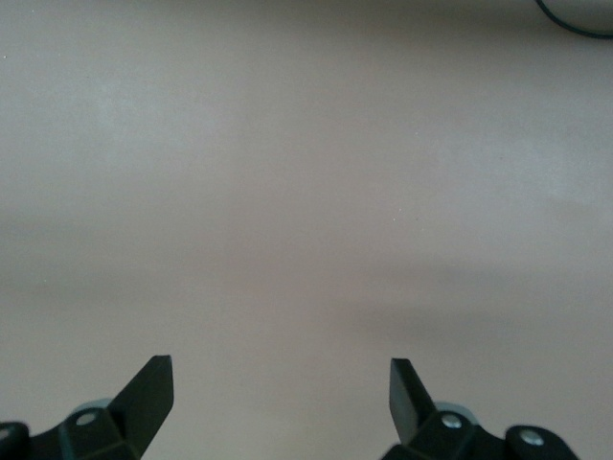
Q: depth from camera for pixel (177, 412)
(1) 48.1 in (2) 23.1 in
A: 2
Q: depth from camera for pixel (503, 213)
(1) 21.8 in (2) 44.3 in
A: 1
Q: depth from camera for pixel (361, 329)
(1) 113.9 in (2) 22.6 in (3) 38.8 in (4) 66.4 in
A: 2
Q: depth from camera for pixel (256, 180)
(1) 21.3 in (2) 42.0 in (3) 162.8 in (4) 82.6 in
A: 1
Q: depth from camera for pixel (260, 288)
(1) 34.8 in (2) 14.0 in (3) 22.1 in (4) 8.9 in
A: 3
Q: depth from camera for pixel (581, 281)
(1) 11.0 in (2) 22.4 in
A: 2
